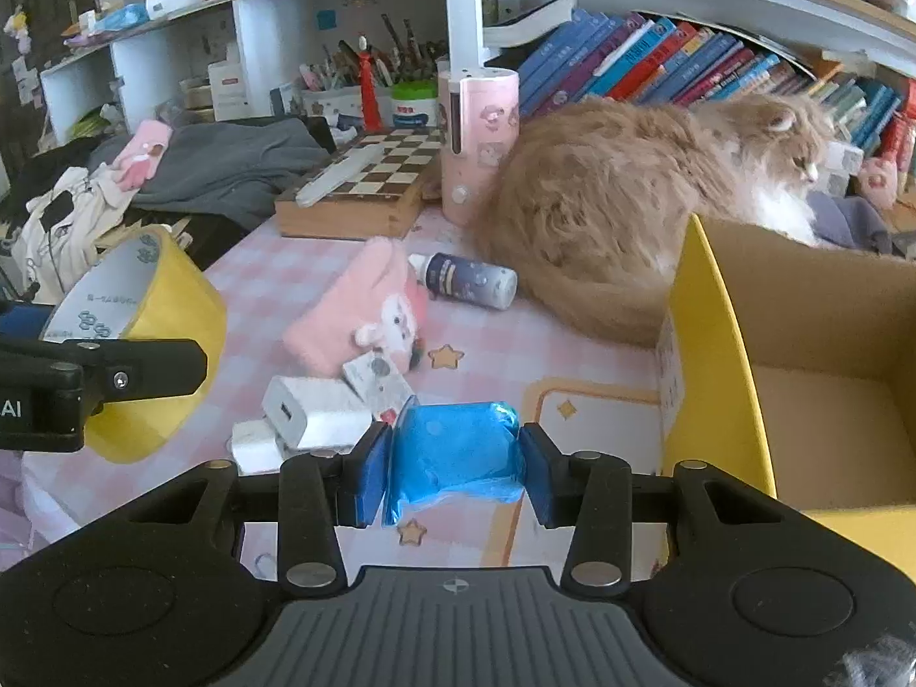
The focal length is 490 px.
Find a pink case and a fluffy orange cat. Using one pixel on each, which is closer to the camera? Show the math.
Pink case: pixel (481, 100), depth ~ 42.7 cm
Fluffy orange cat: pixel (596, 191), depth ~ 36.4 cm
Comparison: 36.4 < 42.7
Closer: fluffy orange cat
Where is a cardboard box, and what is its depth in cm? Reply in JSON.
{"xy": [827, 376], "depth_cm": 29.6}
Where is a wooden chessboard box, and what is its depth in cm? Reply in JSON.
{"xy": [380, 200], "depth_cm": 47.1}
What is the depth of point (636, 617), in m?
0.048
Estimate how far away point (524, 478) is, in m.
0.119
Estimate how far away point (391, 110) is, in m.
0.740
